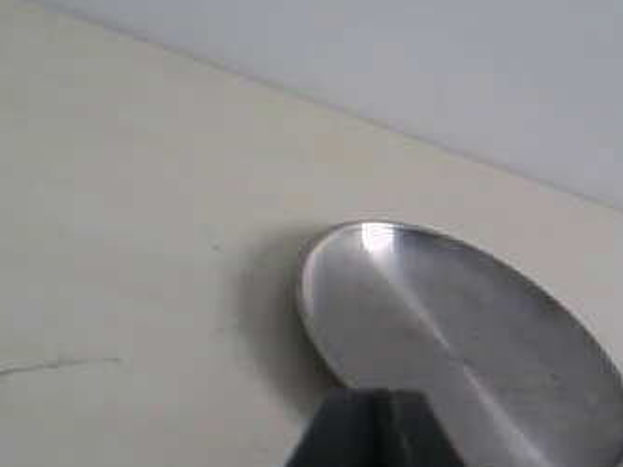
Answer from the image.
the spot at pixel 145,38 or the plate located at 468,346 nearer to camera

plate located at 468,346

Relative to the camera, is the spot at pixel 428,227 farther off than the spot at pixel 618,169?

no

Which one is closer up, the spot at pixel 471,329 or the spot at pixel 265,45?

spot at pixel 471,329

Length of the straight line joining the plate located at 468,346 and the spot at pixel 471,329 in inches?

0.7

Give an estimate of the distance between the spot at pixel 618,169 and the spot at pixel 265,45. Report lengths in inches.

12.2

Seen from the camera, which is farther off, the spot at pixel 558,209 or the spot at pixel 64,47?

spot at pixel 558,209

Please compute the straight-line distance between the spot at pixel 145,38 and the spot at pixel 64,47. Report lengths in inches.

2.9

